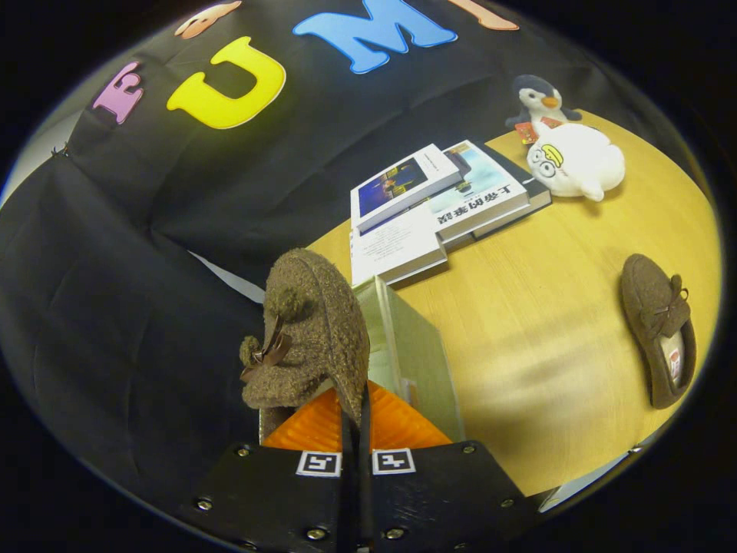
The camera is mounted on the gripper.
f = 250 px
The camera is separated from point <411, 421> by 9.4 centimeters.
A straight line from point <440, 319> to point <374, 256> would be 16.9 centimeters long.
Of the two, point <528, 215> and point <438, 394>, the one nearest the camera is point <438, 394>.
Along the camera's viewing axis, point <374, 256> is 44.2 centimeters out.
The distance between the lens and point <440, 319> is 37.7 centimeters.
A string stretched from point <438, 394> to point <391, 425> would measure 18.2 centimeters.
From the lens, point <391, 425> is about 9.1 centimeters away.
